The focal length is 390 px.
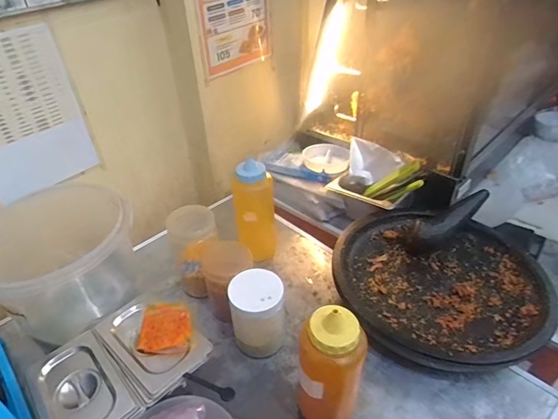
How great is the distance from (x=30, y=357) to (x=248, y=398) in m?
0.41

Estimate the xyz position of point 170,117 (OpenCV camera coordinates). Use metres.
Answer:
(-0.272, -0.230, 0.955)

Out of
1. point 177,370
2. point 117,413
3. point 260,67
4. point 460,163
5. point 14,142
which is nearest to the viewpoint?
point 117,413

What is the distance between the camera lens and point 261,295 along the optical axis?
61.8 cm

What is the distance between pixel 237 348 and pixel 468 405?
14.78 inches

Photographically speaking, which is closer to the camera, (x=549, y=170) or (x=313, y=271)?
(x=313, y=271)

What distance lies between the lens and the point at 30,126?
2.334 feet

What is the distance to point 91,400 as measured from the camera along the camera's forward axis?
522 millimetres

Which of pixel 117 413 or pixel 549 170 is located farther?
pixel 549 170

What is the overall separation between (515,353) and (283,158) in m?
0.68

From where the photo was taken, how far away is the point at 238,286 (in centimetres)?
62.8

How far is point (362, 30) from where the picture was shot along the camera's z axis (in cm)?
87.4

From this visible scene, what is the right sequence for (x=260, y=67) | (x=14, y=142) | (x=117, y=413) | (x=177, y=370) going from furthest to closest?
1. (x=260, y=67)
2. (x=14, y=142)
3. (x=177, y=370)
4. (x=117, y=413)

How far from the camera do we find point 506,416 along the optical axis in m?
0.60

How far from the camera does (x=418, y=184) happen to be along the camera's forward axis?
82.9 cm

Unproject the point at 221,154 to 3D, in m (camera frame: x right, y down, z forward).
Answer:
(-0.147, -0.142, 0.993)

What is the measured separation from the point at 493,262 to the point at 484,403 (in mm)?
273

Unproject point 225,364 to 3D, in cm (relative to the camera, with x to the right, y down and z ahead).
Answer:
(-9.2, 26.6, 66.4)

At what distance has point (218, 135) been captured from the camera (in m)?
0.96

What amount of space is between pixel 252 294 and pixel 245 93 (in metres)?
0.55

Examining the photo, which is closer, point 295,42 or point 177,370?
point 177,370

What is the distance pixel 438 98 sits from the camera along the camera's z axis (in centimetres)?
83.3

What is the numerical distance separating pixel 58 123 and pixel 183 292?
16.49 inches
